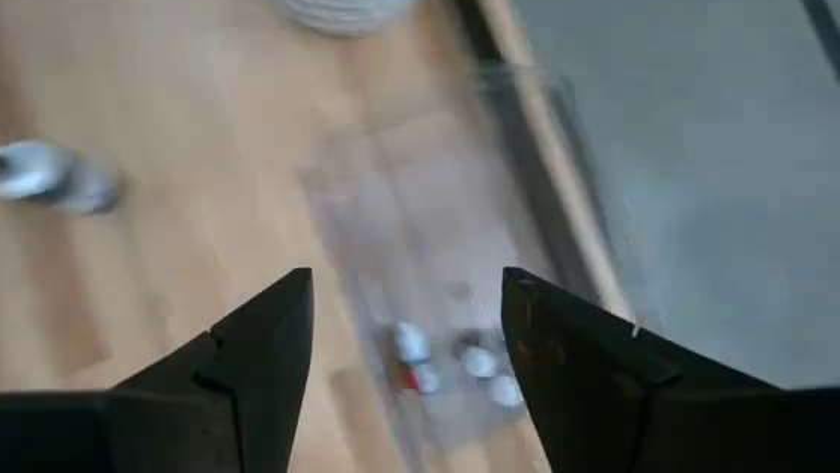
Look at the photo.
Question for the scene: gripper goes 200 millimetres ahead in its facing direction — is the small bottle at pixel column 29, row 170 still beyond it? Write 1 for yes and 0 for no. 0
gripper has to go left to reach the small bottle at pixel column 29, row 170? Write 1 for yes and 0 for no. 1
